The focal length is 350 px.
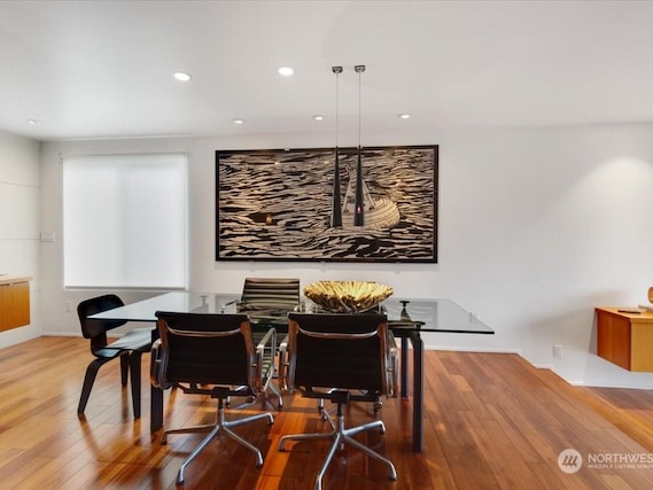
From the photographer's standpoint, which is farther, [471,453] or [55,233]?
[55,233]

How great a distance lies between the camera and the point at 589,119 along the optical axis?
390cm

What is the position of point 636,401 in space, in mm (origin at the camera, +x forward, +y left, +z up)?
(3650, -3062, -1548)

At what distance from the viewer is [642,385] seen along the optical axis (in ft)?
13.1

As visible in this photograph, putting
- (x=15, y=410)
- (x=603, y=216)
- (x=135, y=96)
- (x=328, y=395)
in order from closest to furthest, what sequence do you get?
(x=328, y=395)
(x=15, y=410)
(x=135, y=96)
(x=603, y=216)

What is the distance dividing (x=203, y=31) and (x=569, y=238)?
165 inches

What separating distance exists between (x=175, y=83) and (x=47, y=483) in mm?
2843

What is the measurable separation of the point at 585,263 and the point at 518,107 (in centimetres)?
196

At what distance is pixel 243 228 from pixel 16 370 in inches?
107

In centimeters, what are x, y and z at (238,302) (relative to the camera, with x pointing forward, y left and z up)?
(280, 71, -46)

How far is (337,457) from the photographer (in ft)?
6.98

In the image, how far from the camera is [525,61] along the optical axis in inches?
102

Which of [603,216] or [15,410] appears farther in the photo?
[603,216]

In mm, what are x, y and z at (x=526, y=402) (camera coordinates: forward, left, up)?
(2938, -1608, -1272)

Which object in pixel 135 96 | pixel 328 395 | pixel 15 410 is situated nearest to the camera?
pixel 328 395

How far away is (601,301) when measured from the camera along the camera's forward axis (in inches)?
160

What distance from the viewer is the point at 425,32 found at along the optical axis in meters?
2.22

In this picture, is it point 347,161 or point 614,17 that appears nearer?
point 614,17

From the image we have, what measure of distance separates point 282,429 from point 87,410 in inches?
60.3

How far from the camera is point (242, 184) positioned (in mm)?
4394

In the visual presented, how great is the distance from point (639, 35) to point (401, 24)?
1503mm

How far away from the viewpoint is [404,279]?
4265mm

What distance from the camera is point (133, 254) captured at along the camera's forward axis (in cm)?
447
